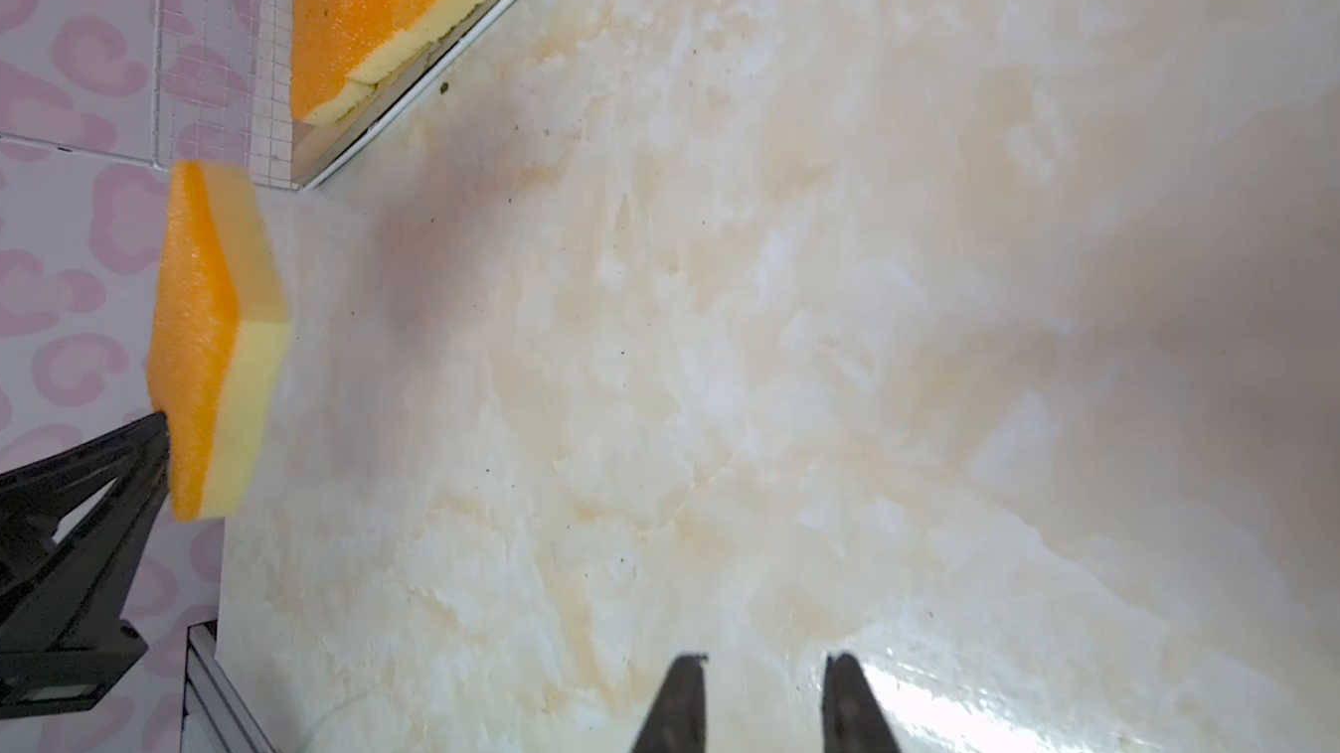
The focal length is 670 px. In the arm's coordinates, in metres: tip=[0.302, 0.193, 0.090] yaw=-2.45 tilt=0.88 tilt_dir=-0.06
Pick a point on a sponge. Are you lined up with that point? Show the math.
Sponge: pixel (224, 328)
Where the gripper would land if lowered straight down: (981, 566)
Offset right in the picture ≈ -0.204 m
Offset up in the picture ≈ 0.056 m
Picture right, in the arm's axes = (cos(yaw), sin(yaw)) = (cos(-2.45), sin(-2.45)) = (-0.770, -0.638)
Picture up, in the arm's axes = (-sin(yaw), cos(yaw)) = (0.638, -0.770)
Move = offset right * picture right + offset up * picture up = -0.204 * (-0.770, -0.638) + 0.056 * (0.638, -0.770) = (0.193, 0.087) m
New position = tip + move = (0.302, 0.193) + (0.193, 0.087) = (0.495, 0.280) m
Length of the move = sqrt(0.193^2 + 0.087^2) = 0.212 m
Lined up (within 0.02 m)? 0.212 >= 0.02, so no
